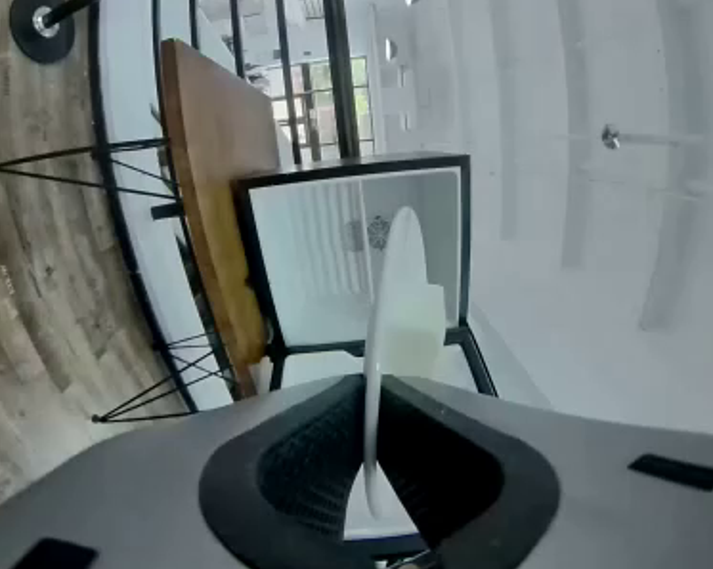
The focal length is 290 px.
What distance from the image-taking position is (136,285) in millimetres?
1247

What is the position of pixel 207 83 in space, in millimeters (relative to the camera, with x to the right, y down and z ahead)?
(-331, -425, 494)

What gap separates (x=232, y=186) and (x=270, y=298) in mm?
308

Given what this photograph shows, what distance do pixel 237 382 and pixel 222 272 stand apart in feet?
0.951

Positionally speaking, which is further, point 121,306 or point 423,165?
point 121,306

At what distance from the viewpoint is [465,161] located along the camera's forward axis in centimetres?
61.5

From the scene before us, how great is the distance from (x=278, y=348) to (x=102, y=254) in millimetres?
982

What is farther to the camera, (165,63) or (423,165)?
(423,165)

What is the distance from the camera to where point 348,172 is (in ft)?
2.116

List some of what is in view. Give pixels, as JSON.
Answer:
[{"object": "plate", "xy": [388, 306]}, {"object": "open fridge", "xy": [352, 252]}]

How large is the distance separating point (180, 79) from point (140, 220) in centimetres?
109.0

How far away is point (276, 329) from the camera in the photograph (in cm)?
80.7

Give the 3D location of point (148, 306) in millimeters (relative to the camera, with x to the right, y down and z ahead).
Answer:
(-1047, 138, 1298)

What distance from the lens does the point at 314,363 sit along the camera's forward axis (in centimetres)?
80.8

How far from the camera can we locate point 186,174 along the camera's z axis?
0.469 meters

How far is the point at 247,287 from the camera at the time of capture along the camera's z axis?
70.7cm

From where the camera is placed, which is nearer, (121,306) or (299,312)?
(299,312)

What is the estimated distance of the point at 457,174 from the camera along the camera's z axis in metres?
0.628
